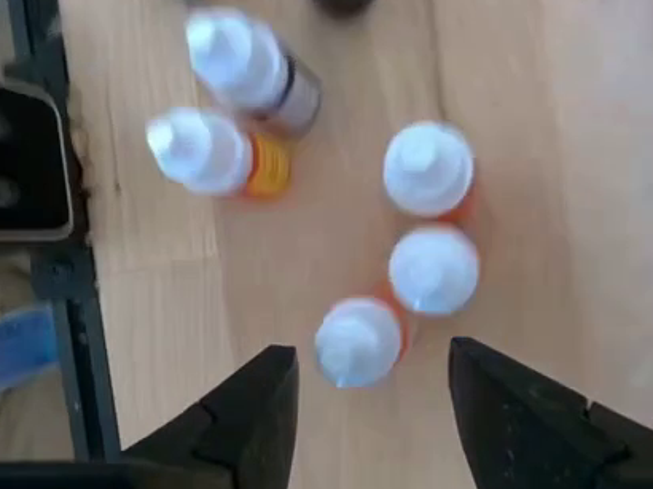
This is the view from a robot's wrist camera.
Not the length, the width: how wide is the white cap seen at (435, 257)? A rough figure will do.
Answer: 2 cm
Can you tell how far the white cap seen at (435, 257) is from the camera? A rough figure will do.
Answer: 9 cm
